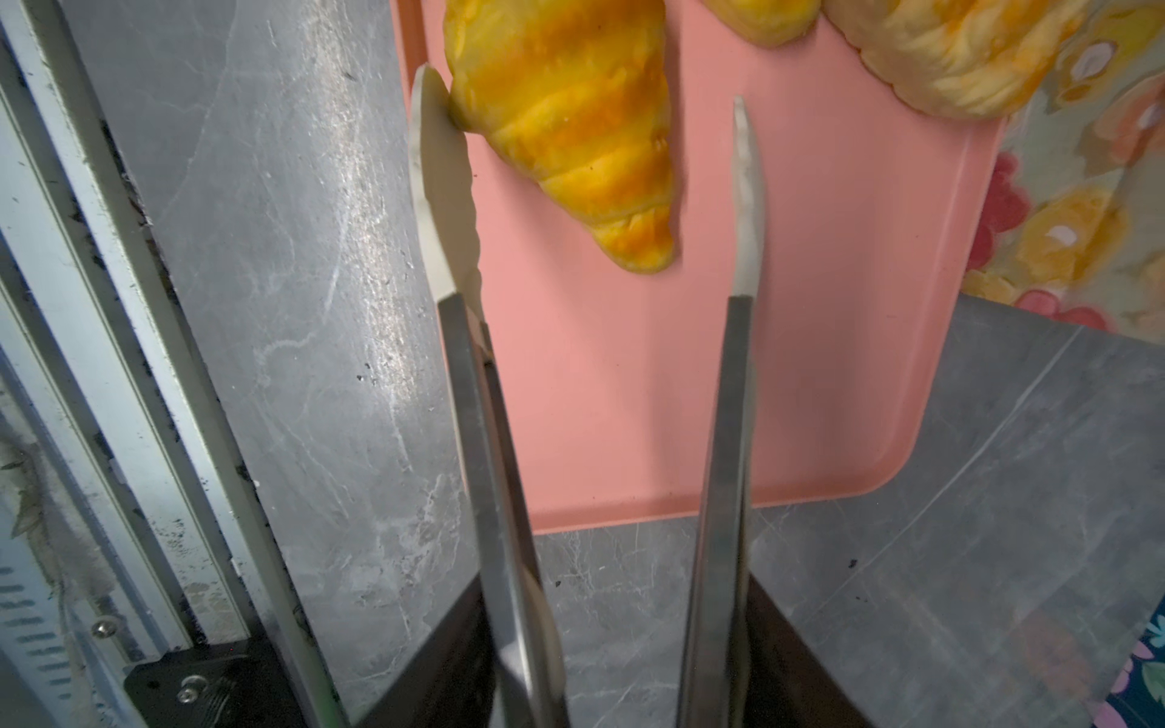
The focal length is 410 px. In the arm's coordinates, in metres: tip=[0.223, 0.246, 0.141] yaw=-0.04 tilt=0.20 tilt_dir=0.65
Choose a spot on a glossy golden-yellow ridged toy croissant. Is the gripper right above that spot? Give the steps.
Glossy golden-yellow ridged toy croissant: at (556, 67)
Spot straight below the gripper: (566, 368)
Gap right in the image ≈ -0.004 m
Gap up in the image ≈ 0.116 m
Image right, in the arm's axes = (cos(yaw), sin(yaw)) = (cos(-0.04), sin(-0.04)) = (0.999, -0.040)
Image up, in the arm's axes = (-sin(yaw), cos(yaw)) = (0.040, 0.999)
Move = gap right · image right + gap up · image up = -0.004 · (0.999, -0.040) + 0.116 · (0.040, 0.999) = (0.001, 0.116) m
Target = tip + move = (0.223, 0.246) + (0.001, 0.116) = (0.224, 0.362) m
Length of the move = √(0.001² + 0.116²) = 0.116 m
Lined up (within 0.02 m)? 0.116 ≥ 0.02, so no
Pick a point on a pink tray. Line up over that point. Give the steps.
Pink tray: at (604, 340)
Spot straight below the gripper: (566, 368)
Gap right in the image ≈ 0.020 m
Gap up in the image ≈ 0.014 m
Image right, in the arm's axes = (cos(yaw), sin(yaw)) = (cos(-0.04), sin(-0.04)) = (0.999, -0.040)
Image up, in the arm's axes = (-sin(yaw), cos(yaw)) = (0.040, 0.999)
Move = gap right · image right + gap up · image up = 0.020 · (0.999, -0.040) + 0.014 · (0.040, 0.999) = (0.021, 0.013) m
Target = tip + move = (0.223, 0.246) + (0.021, 0.013) = (0.244, 0.259) m
Length of the move = √(0.021² + 0.013²) = 0.025 m
Lined up to begin with (within 0.02 m)? 0.025 ≥ 0.02, so no
